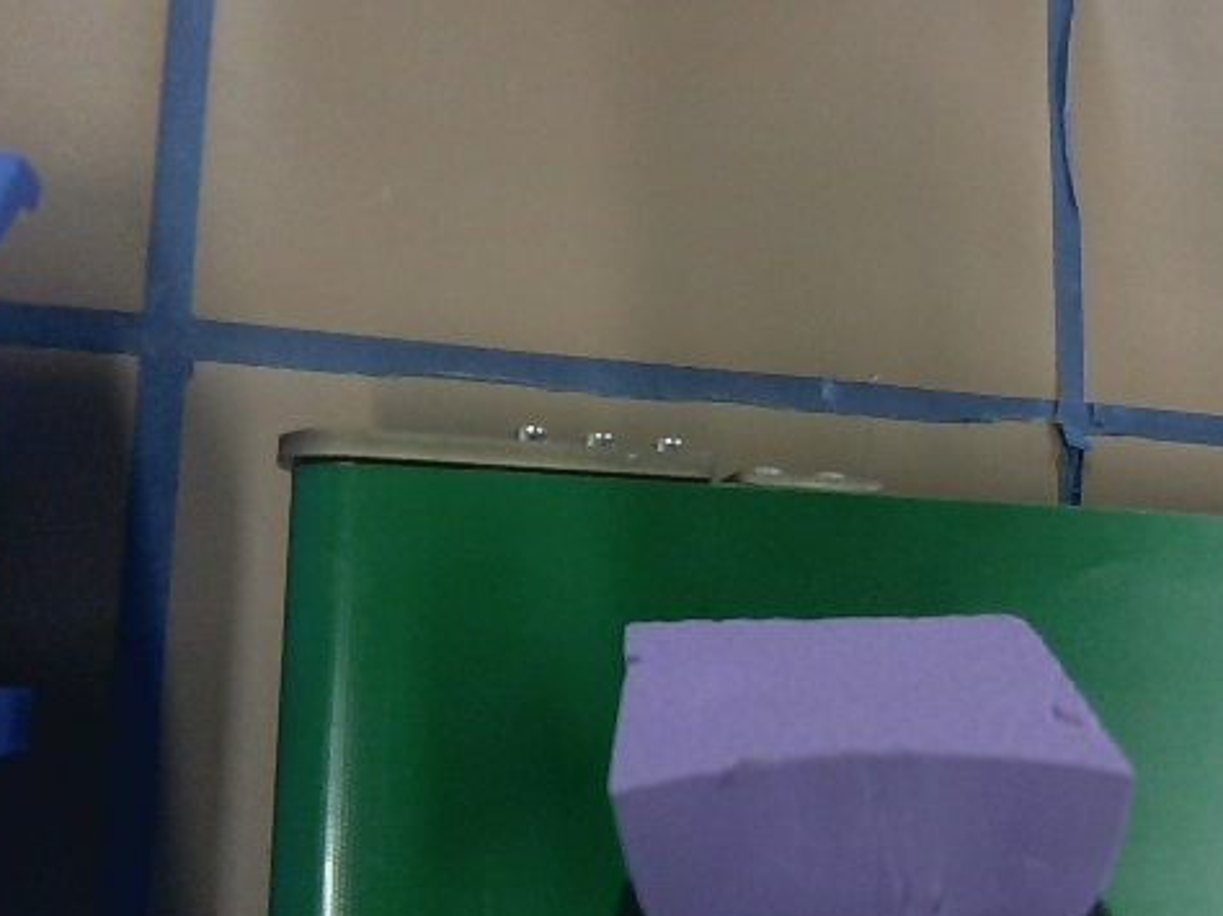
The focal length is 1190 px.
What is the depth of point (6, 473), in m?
0.261
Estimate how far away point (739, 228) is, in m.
0.325
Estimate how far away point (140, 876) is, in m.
0.257
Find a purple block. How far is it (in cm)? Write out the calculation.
Location: (870, 811)
Edges: (633, 876), (1105, 876)
Apparent size = 1105 - 633 = 472 px
True size ≈ 5.4 cm
Distance = focal length * true size / apparent size = 1190 * 5.4 / 472 = 13.6 cm
